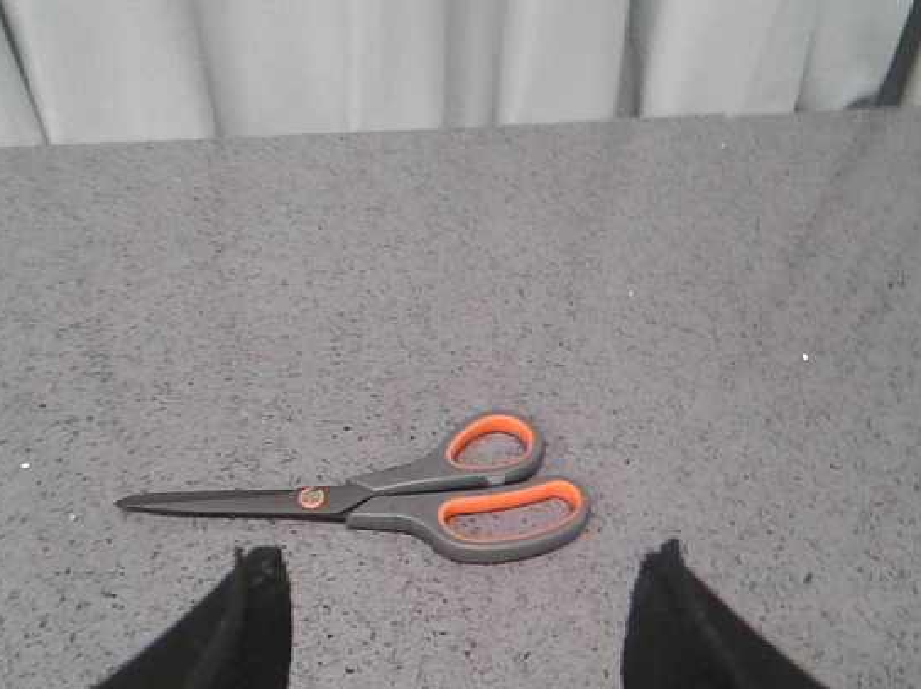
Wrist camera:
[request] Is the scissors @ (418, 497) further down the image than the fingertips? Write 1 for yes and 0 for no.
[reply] 0
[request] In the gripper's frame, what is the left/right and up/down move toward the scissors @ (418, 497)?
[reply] left 1.7 centimeters / down 10.6 centimeters
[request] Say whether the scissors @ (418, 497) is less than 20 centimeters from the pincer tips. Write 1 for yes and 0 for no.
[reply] 0
